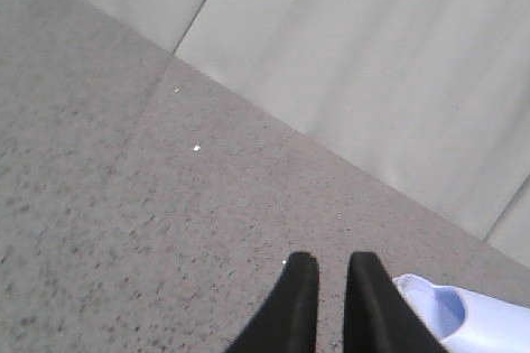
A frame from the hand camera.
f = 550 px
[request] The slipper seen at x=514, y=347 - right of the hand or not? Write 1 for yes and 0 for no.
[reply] 1
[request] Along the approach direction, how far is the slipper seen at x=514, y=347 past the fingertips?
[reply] about 18.5 cm
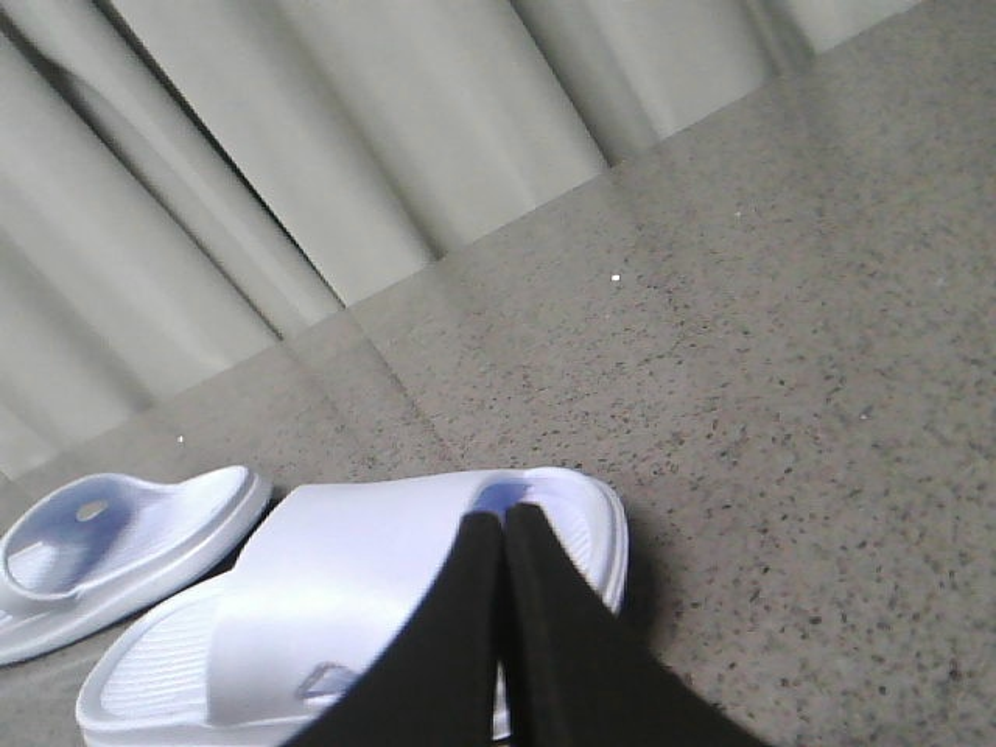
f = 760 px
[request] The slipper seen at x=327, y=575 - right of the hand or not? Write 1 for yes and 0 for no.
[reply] 0
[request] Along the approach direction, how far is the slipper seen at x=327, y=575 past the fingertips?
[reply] about 10.0 cm
